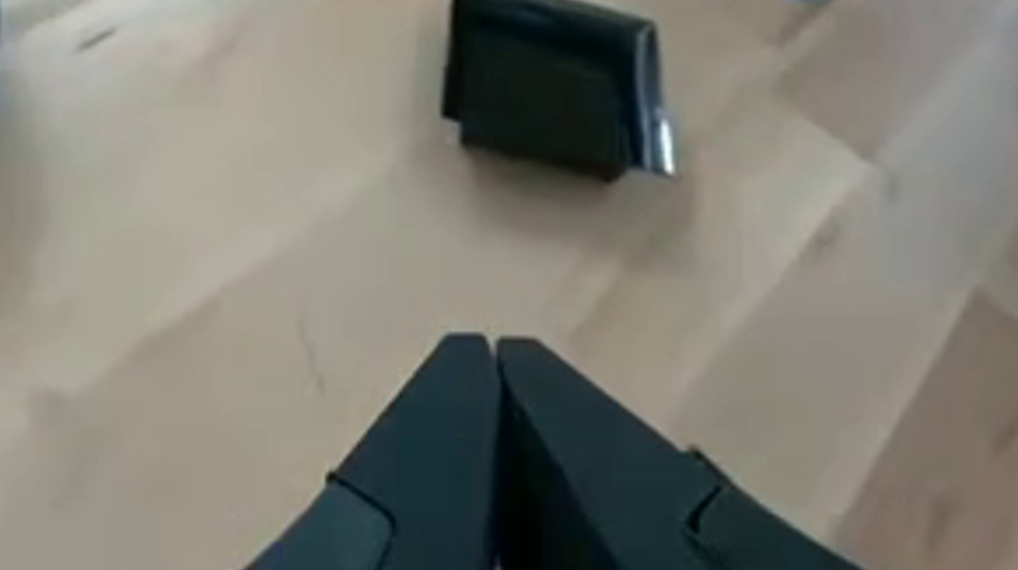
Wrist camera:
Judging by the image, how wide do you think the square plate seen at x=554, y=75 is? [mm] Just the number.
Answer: 61
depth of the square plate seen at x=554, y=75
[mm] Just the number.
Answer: 319
